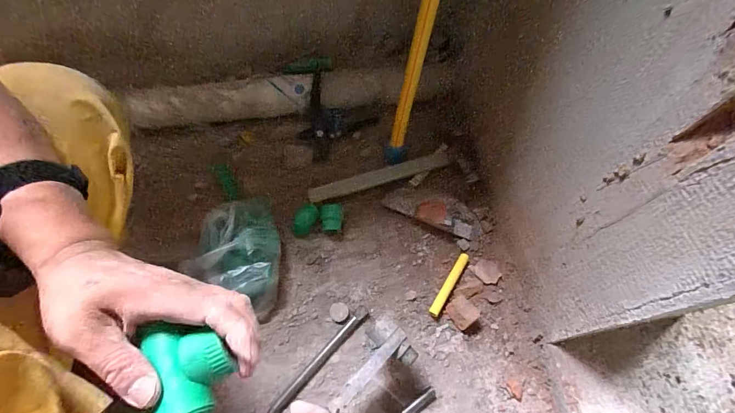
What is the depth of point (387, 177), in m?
0.669
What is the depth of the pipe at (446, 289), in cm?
61.1
